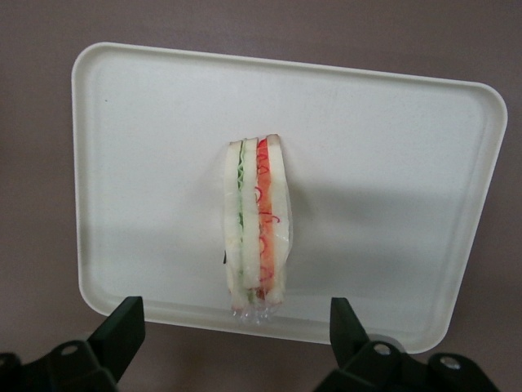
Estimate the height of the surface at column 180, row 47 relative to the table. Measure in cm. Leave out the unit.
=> 0.0
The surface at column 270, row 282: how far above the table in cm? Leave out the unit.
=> 10.1
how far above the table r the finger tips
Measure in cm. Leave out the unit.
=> 14.8
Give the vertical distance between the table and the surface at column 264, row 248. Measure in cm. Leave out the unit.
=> 8.3
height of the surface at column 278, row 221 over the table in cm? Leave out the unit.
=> 6.5
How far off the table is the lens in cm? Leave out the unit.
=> 29.4
